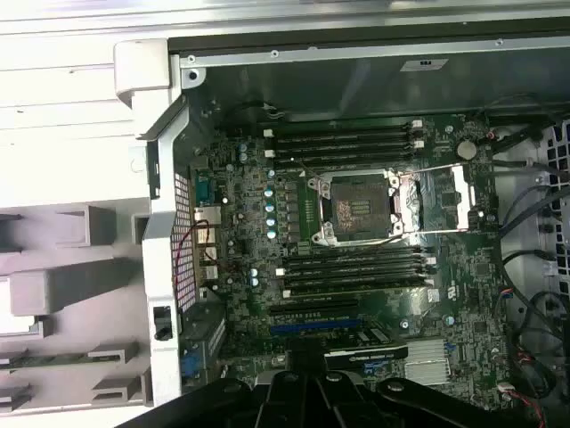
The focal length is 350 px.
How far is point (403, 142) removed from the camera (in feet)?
1.18

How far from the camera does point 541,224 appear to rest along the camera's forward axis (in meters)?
0.37

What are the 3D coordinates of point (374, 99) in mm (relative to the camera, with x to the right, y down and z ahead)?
(80, -107, 315)

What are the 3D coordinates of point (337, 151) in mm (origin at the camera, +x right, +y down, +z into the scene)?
(53, -68, 360)

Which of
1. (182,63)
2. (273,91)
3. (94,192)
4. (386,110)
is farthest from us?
(94,192)

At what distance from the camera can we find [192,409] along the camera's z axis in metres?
0.10

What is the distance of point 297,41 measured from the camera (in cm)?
21.1

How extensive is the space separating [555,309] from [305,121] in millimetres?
330

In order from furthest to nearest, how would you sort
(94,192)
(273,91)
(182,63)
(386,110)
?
(94,192) → (386,110) → (273,91) → (182,63)

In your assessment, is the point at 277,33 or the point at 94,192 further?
the point at 94,192

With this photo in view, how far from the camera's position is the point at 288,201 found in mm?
353

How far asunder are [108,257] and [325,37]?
0.977ft

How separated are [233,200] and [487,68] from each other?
0.792ft

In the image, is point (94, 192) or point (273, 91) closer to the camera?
point (273, 91)

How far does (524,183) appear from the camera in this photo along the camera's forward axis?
378 millimetres

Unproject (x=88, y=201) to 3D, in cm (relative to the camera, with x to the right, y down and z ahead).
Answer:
(-20.7, -1.8, 36.9)

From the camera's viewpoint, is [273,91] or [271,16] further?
[271,16]

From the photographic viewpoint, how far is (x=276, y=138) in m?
0.35

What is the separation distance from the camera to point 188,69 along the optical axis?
0.21 metres

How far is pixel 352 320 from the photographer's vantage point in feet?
1.16

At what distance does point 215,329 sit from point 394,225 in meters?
0.20

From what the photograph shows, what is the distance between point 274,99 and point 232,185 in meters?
0.10

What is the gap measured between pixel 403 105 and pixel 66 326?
0.41 m
